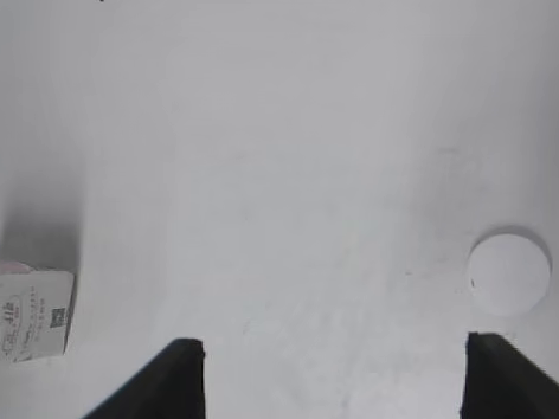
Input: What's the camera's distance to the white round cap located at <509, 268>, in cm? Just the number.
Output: 27.9
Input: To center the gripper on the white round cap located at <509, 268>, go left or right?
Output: right
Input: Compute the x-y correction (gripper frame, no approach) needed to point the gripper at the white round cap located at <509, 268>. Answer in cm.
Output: 8.7 to the right / 4.6 down
